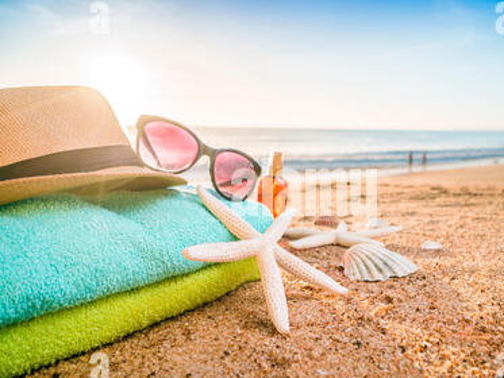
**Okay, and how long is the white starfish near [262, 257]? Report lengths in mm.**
167 millimetres

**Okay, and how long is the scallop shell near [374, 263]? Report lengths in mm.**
86 millimetres

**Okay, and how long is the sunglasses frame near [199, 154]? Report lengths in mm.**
140 millimetres

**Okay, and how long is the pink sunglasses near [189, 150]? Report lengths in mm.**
134 millimetres

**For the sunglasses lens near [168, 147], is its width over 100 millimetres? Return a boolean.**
False

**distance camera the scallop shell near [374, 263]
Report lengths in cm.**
50.6 centimetres

